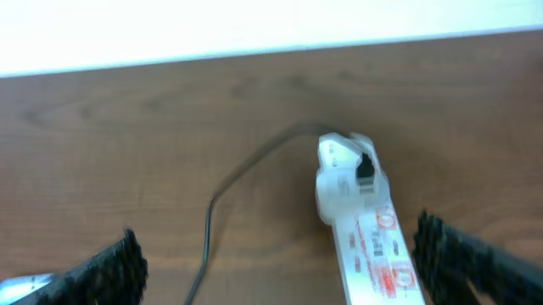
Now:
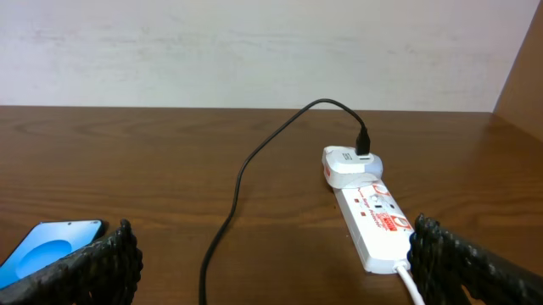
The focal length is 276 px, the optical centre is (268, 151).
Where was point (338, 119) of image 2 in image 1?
[345, 69]
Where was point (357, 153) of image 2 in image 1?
[357, 178]
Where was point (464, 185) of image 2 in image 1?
[497, 186]
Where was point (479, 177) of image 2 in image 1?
[521, 171]
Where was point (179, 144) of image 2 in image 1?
[145, 135]
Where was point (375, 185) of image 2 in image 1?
[379, 216]
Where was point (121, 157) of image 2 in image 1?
[80, 163]
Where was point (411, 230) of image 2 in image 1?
[414, 292]
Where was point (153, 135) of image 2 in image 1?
[115, 121]
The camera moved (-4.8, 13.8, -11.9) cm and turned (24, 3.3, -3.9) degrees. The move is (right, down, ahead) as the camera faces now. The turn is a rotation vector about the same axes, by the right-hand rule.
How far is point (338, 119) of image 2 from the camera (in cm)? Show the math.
Same point in image 1: (345, 69)
Lens distortion: small
Corrected for the turn = (345, 69) rotated by (-24, -3.3, 3.9) degrees = (327, 192)
Shift in y = 192 - 119 = 73 px
Pixels from centre = 192 - 151 = 41 px
Depth = (focal length * move down - pixels from centre * move ahead) / shift = (276 * 13.8 - 41 * (-11.9)) / 73 = (3808.8 - (-487.9)) / 73 = 4296.7 / 73 = 58.9 cm
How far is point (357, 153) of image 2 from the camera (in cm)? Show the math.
Same point in image 1: (357, 178)
Lens distortion: small
Corrected for the turn = (357, 178) rotated by (-24, -3.3, 3.9) degrees = (345, 313)
Shift in y = 313 - 153 = 160 px
Pixels from centre = 313 - 151 = 162 px
Depth = (focal length * move down - pixels from centre * move ahead) / shift = (276 * 13.8 - 162 * (-11.9)) / 160 = (3808.8 - (-1927.8)) / 160 = 5736.6 / 160 = 35.9 cm
